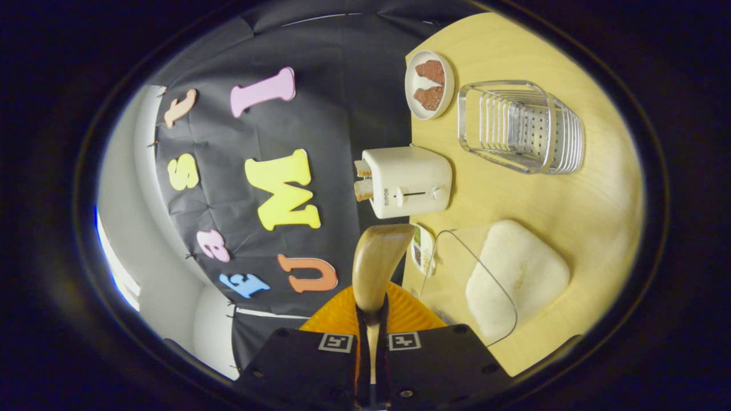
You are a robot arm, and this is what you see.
Out of pixel column 344, row 124 and pixel column 227, row 211, which is closer in? Answer: pixel column 344, row 124
Which object lies further away from the lens, pixel column 350, row 214 or pixel column 452, row 189? Answer: pixel column 350, row 214
How far would I have to move to get from pixel column 219, row 253 to pixel column 227, row 211 in a straight line, in cm? A rough figure will do. Answer: 33
Is pixel column 502, row 301 or pixel column 392, row 71 the nearer one? Answer: pixel column 502, row 301
distance pixel column 350, row 214 and pixel column 452, row 189
Report lengths in cm. A rough figure will do. Answer: 44
I'd like the distance from the camera to pixel column 219, row 253. Report lengths in cm. A rough figure will do. Answer: 77
Quick check: how far is pixel column 502, row 301 from pixel column 344, row 124, in cm? A rough figure will do. Answer: 70
